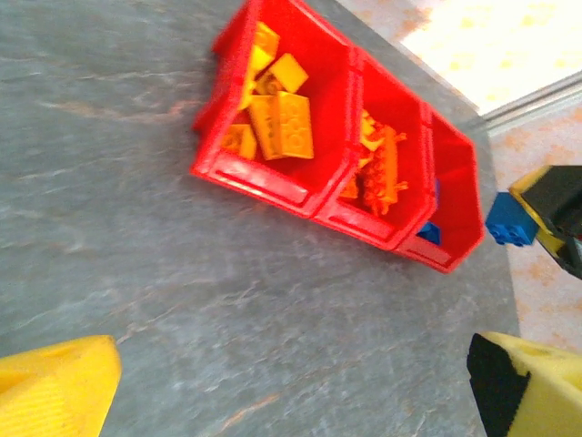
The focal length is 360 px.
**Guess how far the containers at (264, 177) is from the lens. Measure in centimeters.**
about 29.7 centimeters

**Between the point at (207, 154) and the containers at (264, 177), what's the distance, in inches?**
about 2.1 inches

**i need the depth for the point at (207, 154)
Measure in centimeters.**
about 26.6 centimeters

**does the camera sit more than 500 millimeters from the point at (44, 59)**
no

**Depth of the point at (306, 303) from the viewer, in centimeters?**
about 34.6 centimeters

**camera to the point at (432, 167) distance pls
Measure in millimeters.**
about 397 millimeters

